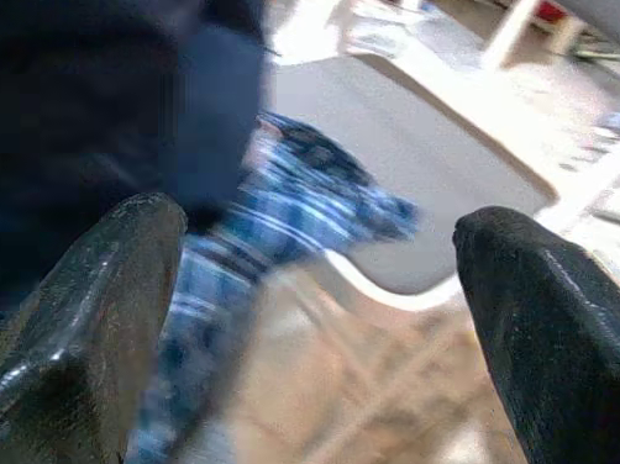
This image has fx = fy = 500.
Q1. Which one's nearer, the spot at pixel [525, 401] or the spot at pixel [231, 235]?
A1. the spot at pixel [525, 401]

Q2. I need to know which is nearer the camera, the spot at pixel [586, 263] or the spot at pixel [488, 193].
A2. the spot at pixel [586, 263]

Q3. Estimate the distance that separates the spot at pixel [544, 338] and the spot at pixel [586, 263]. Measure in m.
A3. approx. 0.013 m

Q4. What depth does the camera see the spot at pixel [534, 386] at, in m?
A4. approx. 0.076 m

